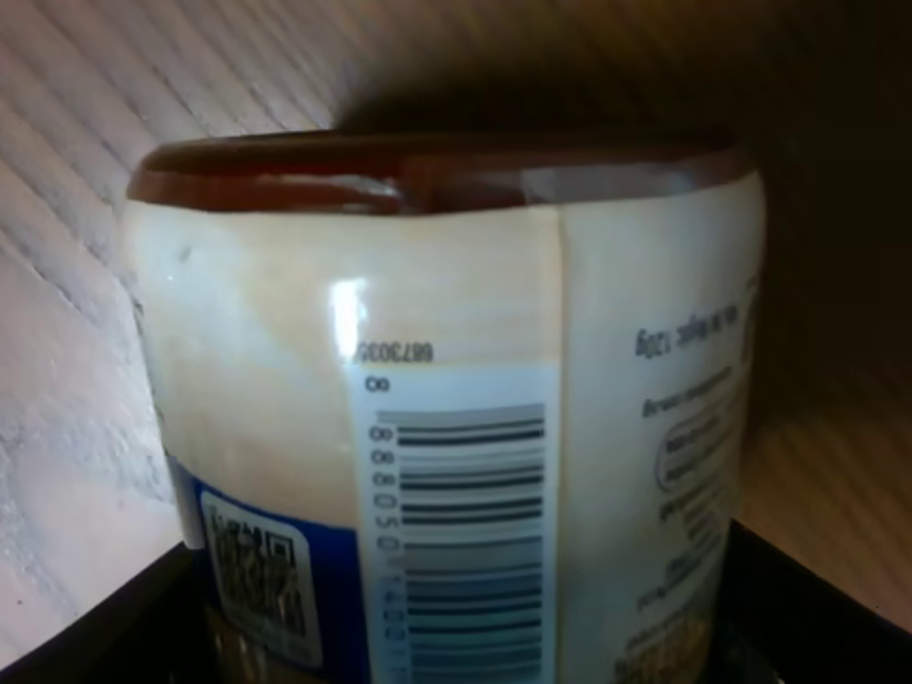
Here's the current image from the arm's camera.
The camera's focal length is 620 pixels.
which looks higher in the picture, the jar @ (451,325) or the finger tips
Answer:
In the picture, the jar @ (451,325) appears higher than the finger tips.
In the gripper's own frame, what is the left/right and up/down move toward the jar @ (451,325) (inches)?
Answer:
The planar move that aligns the end effector with the jar @ (451,325) is 0.0 in right and 2.0 in up.
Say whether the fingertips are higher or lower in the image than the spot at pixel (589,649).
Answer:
The fingertips are higher in the image.
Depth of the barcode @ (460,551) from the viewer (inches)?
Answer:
The camera sees the barcode @ (460,551) at a depth of 2.2 in.
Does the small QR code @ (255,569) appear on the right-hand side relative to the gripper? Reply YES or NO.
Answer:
NO
